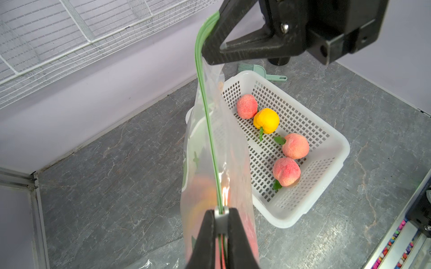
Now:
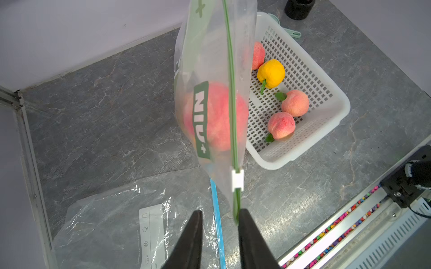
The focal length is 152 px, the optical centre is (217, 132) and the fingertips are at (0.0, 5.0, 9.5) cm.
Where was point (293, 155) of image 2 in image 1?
[304, 207]
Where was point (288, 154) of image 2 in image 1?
[299, 207]
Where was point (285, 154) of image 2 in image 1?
[296, 206]
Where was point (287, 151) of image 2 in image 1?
[298, 202]
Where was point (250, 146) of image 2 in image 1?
[257, 202]
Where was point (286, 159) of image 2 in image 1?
[298, 213]
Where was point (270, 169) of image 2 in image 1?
[284, 227]
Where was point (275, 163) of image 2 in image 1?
[288, 220]
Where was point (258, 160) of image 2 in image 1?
[269, 218]
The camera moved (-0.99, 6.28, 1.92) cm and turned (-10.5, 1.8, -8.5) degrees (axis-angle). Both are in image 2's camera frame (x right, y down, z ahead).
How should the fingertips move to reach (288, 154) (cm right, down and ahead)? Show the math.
In image 1: (299, 207)
Lens distortion: small, but non-square pixels can throw off triangulation
Estimated depth: about 30.7 cm
Right of the camera: about 14.4 cm
Down from the camera: about 4.3 cm
Offset = (right, down, depth) - fingertips = (14.4, 4.3, 30.7) - (0.0, 5.0, 9.5) = (14.4, -0.7, 21.2) cm
Is that point where the fingertips would close? no
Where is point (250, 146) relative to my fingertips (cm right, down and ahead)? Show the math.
In image 1: (257, 202)
Lens distortion: small, but non-square pixels can throw off triangulation
Estimated depth: about 31.3 cm
Right of the camera = (x - centre x) * depth / focal length = (250 - 217) * 31.3 / 152 = 6.8 cm
Down from the camera = (y - centre y) * depth / focal length = (146 - 132) * 31.3 / 152 = 2.9 cm
Offset = (right, down, depth) - fingertips = (6.8, 2.9, 31.3) - (0.0, 5.0, 9.5) = (6.8, -2.1, 21.8) cm
Is that point where the fingertips would close? no
